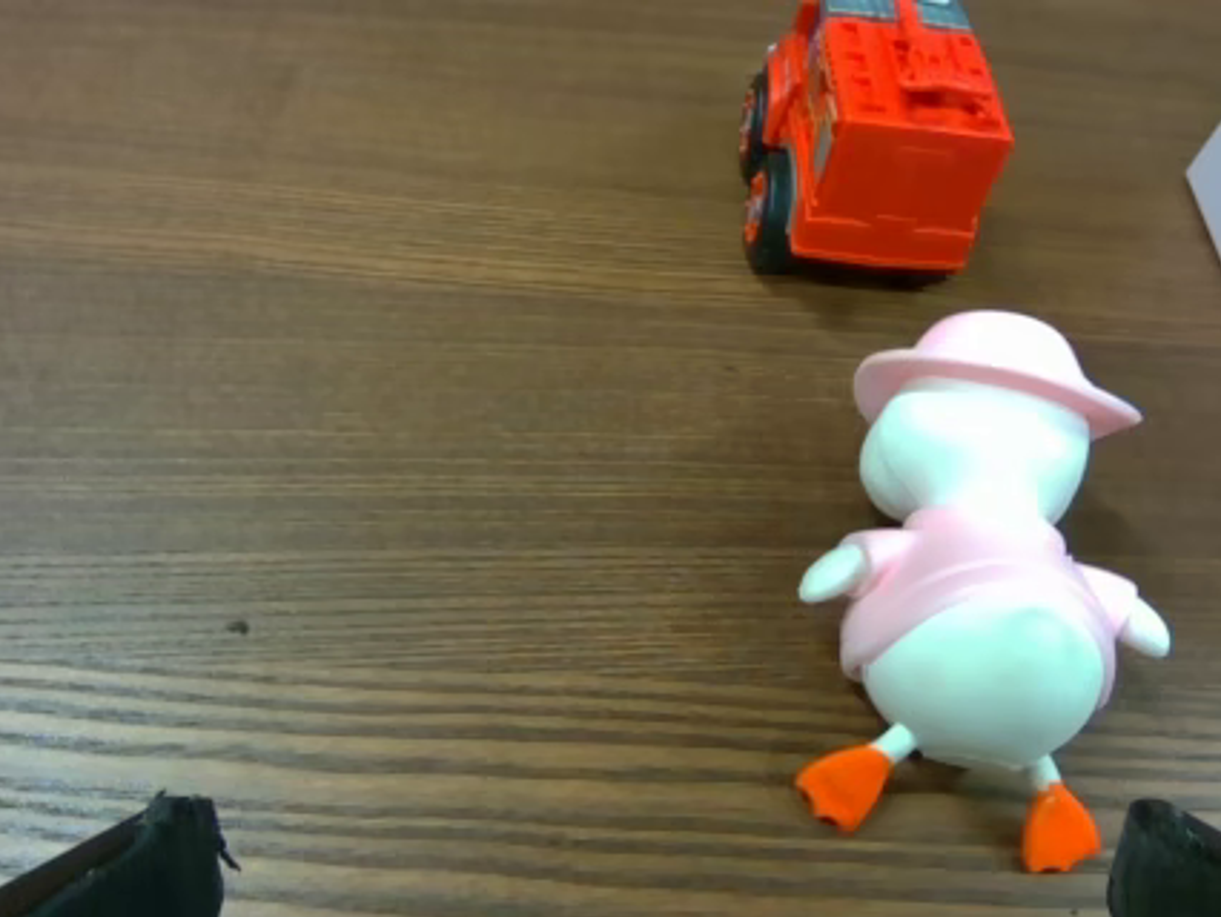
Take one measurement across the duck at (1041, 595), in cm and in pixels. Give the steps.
True size ≈ 7.3 cm
Opposite edges: (829, 551), (1161, 620)
Size in pixels = √((1161 - 829)² + (620 - 551)²) = 339 px
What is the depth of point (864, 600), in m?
0.20
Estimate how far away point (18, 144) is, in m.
0.28
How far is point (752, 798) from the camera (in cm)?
19.9
